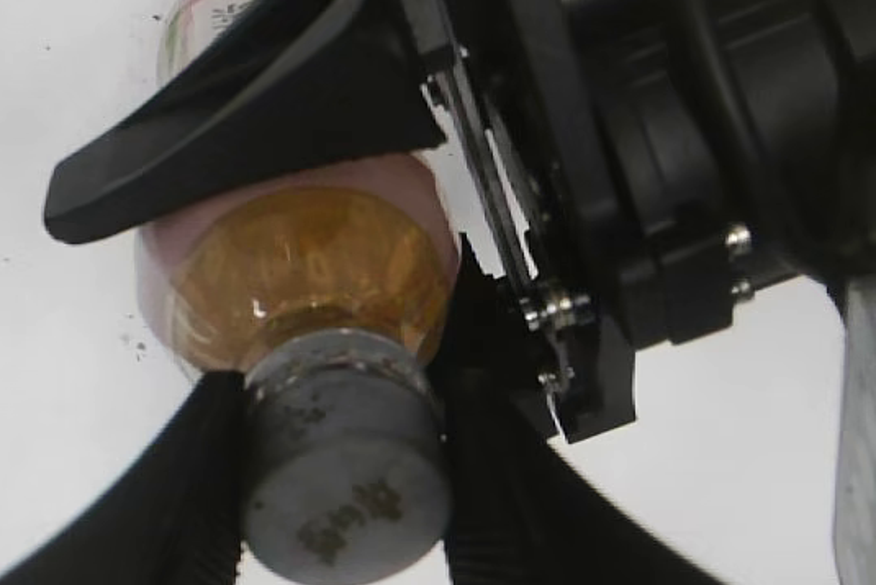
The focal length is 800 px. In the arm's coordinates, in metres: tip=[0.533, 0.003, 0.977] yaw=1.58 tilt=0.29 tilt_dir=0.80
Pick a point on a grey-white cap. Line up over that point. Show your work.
Grey-white cap: at (347, 482)
Spot straight below the gripper: (348, 438)
Gap right in the picture ≈ -0.004 m
Gap up in the picture ≈ 0.012 m (as if seen from straight overhead; perspective puts the point's pixel below the landing spot)
Picture right, in the arm's axes = (cos(yaw), sin(yaw)) = (cos(1.58), sin(1.58)) = (-0.009, 1.000)
Picture up, in the arm's axes = (-sin(yaw), cos(yaw)) = (-1.000, -0.009)
Move = gap right × picture right + gap up × picture up = -0.004 × (-0.009, 1.000) + 0.012 × (-1.000, -0.009) = (-0.012, -0.004) m
Target = tip + move = (0.533, 0.003) + (-0.012, -0.004) = (0.521, -0.001) m
Length of the move = √((-0.012)² + (-0.004)²) = 0.013 m
Lined up before the move (within 0.02 m)? 0.013 < 0.02, so yes
